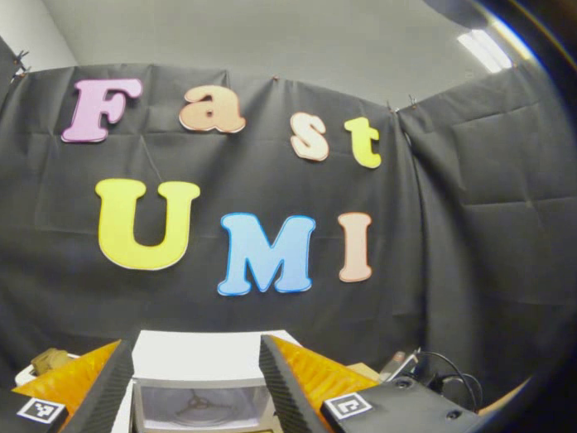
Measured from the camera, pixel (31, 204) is 55 centimetres away.
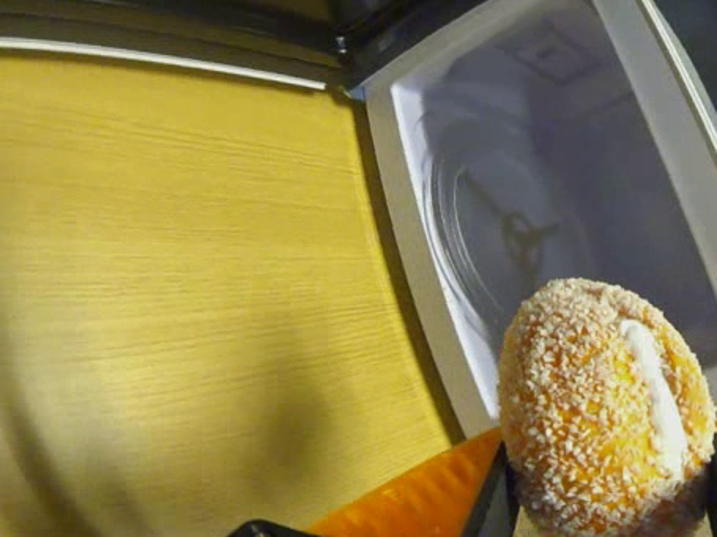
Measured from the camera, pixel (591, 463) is 10 centimetres away.
